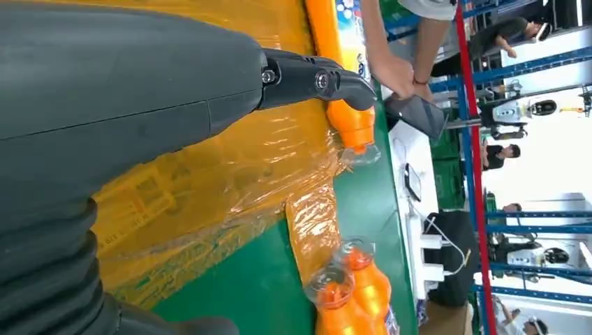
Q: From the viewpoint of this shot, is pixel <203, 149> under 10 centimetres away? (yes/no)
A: No.
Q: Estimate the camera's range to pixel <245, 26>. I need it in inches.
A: Approximately 13 inches.
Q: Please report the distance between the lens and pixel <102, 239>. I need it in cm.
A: Approximately 20 centimetres.
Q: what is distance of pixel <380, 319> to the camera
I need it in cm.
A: Approximately 43 centimetres.
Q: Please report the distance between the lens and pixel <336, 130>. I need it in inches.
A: Approximately 20 inches.
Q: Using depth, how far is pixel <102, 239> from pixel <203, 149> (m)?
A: Approximately 0.11 metres.
